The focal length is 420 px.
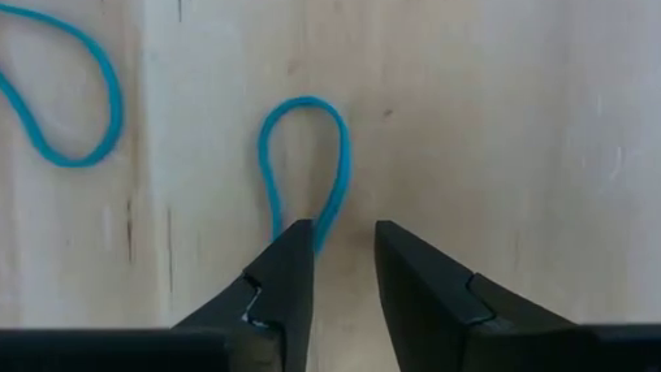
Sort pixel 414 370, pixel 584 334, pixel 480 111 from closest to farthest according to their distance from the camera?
1. pixel 584 334
2. pixel 414 370
3. pixel 480 111

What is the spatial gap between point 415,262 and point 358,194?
33 millimetres

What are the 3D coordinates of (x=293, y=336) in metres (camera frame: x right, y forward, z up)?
(-0.006, 0.071, -0.025)

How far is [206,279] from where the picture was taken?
0.118 meters

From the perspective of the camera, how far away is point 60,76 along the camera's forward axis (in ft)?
0.389

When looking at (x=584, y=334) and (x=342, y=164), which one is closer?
(x=584, y=334)

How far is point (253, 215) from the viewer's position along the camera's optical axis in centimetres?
11.5

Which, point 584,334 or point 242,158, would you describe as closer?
point 584,334

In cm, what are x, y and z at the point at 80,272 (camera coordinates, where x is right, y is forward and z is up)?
(-7.4, 12.2, -2.5)

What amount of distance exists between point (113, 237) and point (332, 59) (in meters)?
0.080

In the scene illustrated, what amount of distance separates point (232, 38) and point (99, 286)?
81mm

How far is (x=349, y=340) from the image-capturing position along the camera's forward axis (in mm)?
115

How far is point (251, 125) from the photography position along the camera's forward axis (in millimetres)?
113

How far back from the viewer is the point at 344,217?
0.112m

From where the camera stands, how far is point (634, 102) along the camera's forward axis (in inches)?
4.03

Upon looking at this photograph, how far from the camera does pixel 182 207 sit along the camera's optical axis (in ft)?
0.385

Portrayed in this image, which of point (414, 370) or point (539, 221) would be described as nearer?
point (414, 370)

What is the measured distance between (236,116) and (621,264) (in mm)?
103

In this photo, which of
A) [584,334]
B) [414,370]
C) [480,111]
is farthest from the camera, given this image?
[480,111]

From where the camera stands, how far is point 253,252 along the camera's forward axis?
0.116 m

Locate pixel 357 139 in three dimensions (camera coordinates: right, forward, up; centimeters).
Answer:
(0.7, 11.0, 1.2)

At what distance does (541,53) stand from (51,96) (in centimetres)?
13.4

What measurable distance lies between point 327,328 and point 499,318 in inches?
2.43
